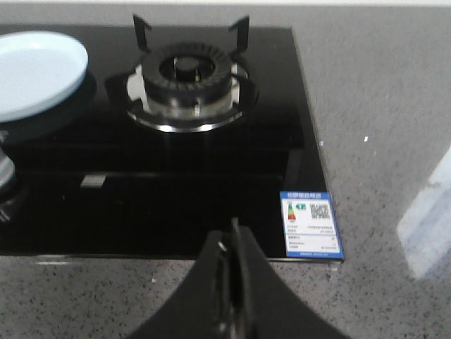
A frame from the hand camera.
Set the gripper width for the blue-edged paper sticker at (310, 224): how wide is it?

4.7 centimeters

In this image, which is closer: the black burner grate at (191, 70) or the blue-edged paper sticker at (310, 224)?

the blue-edged paper sticker

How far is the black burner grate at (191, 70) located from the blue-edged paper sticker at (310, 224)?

22.6 centimeters

